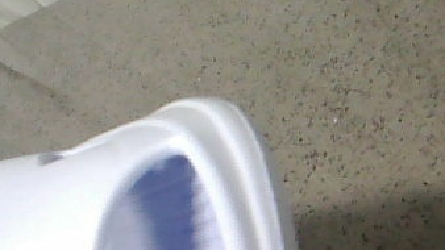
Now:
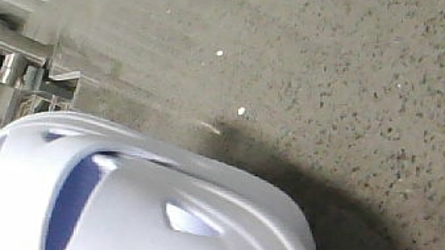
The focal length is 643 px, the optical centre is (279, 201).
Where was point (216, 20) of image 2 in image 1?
[100, 90]
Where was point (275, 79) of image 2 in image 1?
hidden
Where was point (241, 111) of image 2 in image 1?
hidden
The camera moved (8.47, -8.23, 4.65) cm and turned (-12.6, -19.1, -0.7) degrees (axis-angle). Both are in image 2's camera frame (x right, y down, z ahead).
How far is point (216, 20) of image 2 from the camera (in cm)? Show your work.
Match in image 1: (100, 90)
Lens distortion: small
Corrected for the turn = (100, 90) rotated by (12.6, 19.1, 0.7) degrees = (318, -59)
Disparity in x = 318 − 216 = 102 px
Pixels from centre = 318 − 279 = 39 px
Depth = (focal length × move right − pixels from centre × move ahead) ÷ disparity = (643 × 8.47 − 39 × 4.65) ÷ 102 = (5446.21 − 181.35) ÷ 102 = 5264.86 ÷ 102 = 51.6 cm
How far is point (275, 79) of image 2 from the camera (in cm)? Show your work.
Match in image 1: hidden, so can't triangulate
Depth ≈ 39.8 cm
